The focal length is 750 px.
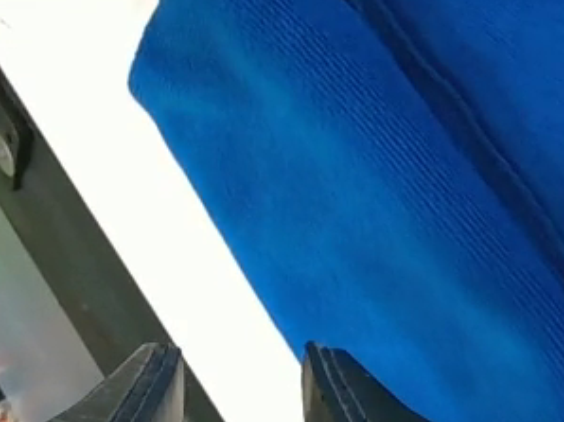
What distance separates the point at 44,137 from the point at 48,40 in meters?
0.070

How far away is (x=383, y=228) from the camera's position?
0.172 meters

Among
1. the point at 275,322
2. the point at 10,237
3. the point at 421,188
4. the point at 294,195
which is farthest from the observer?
the point at 10,237

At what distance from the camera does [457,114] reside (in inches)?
6.85

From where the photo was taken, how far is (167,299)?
363 millimetres

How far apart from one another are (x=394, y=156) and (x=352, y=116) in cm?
1.3

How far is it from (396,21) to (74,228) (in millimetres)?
289

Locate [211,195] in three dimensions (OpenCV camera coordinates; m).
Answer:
(-0.021, -0.004, 0.221)

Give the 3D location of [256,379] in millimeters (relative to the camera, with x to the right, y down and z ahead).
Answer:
(-11, 74, 323)

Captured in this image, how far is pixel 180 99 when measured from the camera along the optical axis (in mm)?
208

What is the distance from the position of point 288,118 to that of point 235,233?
0.174ft

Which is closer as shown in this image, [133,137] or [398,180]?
[398,180]

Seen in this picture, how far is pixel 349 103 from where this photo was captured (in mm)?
167

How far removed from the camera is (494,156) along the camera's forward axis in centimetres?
17.1

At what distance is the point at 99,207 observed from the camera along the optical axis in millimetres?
384

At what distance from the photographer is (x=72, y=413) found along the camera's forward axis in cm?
9.9

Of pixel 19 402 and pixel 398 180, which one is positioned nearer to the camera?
pixel 398 180
